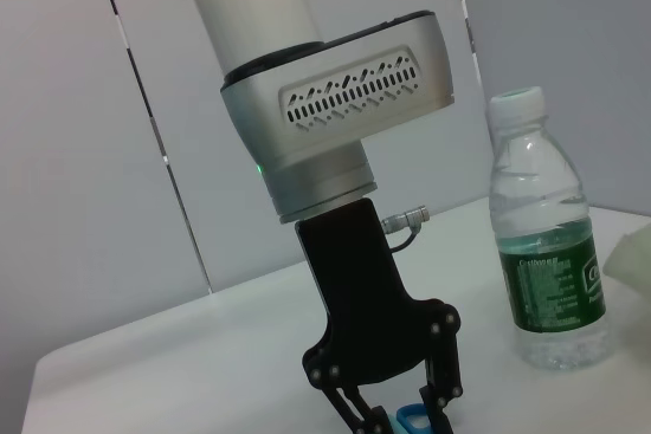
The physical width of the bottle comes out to 5.9cm.
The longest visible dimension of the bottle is 17.8cm.
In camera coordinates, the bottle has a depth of 43.8cm.
